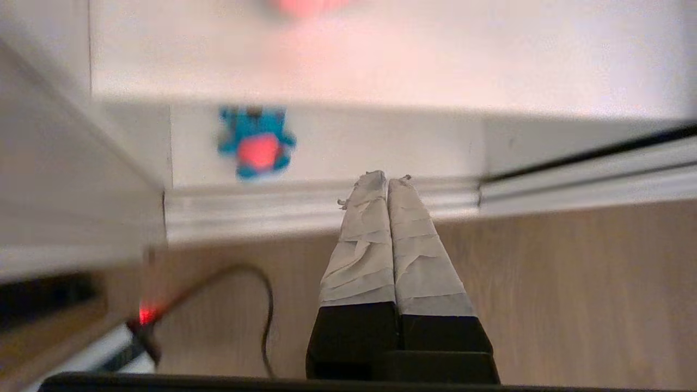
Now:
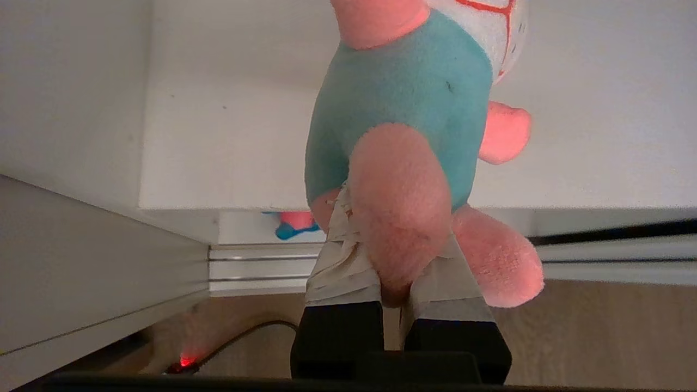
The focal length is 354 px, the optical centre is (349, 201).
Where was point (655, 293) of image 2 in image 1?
[588, 227]
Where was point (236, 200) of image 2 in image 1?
[203, 87]
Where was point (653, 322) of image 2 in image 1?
[585, 252]
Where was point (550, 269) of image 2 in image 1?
[499, 204]
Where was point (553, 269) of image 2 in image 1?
[502, 204]
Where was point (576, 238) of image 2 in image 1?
[525, 172]
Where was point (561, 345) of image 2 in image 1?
[511, 277]
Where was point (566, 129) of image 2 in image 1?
[525, 37]
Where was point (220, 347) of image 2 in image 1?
[182, 298]
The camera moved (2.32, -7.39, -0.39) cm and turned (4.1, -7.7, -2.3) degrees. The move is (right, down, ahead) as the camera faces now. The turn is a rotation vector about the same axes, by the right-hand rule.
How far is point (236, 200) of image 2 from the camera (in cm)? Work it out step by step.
In image 1: (203, 87)
Lens distortion: small
With the camera's turn undone = (203, 87) rotated by (-4.1, 7.7, 2.3) degrees = (262, 114)
Disparity in y = 114 - 200 = -86 px
Pixels from centre = 114 - 201 = -87 px
Depth = (focal length * move down - pixels from centre * move ahead) / disparity = (354 * (-7.39) - (-87) * (-0.39)) / (-86) = (-2616.06 - 33.93) / (-86) = -2649.99 / (-86) = 30.8 cm
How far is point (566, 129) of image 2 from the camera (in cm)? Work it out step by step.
In image 1: (525, 37)
Lens distortion: small
With the camera's turn undone = (525, 37) rotated by (-4.1, 7.7, 2.3) degrees = (589, 63)
Disparity in y = 63 - 129 = -66 px
Pixels from centre = 63 - 201 = -138 px
Depth = (focal length * move down - pixels from centre * move ahead) / disparity = (354 * (-7.39) - (-138) * (-0.39)) / (-66) = (-2616.06 - 53.82) / (-66) = -2669.88 / (-66) = 40.5 cm
